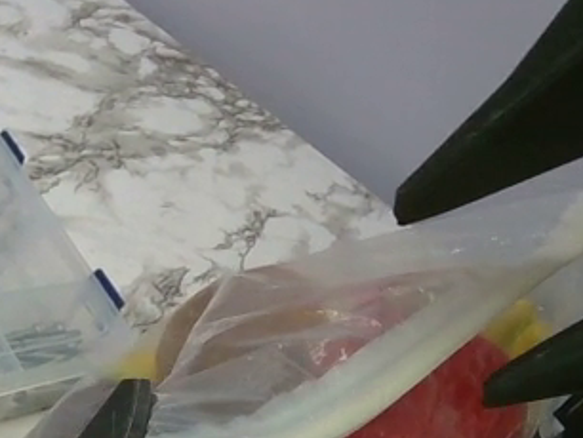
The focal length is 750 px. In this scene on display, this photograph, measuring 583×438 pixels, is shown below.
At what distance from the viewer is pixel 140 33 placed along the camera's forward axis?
2.495 ft

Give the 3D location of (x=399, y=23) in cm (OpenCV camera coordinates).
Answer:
(9.6, -17.8, 74.1)

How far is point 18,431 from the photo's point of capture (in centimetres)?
33.7

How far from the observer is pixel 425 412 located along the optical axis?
8.03 inches

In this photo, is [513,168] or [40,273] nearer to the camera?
[513,168]

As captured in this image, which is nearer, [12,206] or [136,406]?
[136,406]

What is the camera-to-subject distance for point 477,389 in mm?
208

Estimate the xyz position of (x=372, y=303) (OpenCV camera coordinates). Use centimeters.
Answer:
(1.7, 1.9, 16.7)

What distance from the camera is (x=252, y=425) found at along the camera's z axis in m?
0.12

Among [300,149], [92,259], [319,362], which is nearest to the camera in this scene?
[319,362]

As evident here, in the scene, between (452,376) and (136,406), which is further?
(452,376)

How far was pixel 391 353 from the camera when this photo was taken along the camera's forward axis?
0.507 ft

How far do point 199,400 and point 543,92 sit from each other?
0.360 ft

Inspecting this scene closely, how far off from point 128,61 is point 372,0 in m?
0.23

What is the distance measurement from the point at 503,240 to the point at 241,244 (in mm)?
380

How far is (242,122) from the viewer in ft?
2.38

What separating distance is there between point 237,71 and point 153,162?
25.0 cm

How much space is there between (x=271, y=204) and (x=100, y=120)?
0.16 meters

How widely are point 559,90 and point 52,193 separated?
1.236 feet

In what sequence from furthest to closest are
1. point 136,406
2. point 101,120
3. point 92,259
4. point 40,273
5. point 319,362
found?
point 101,120 → point 92,259 → point 40,273 → point 319,362 → point 136,406

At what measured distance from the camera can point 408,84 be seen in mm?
752

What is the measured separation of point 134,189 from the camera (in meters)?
0.55

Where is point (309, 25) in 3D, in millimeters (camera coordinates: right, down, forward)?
(15, -187, 770)
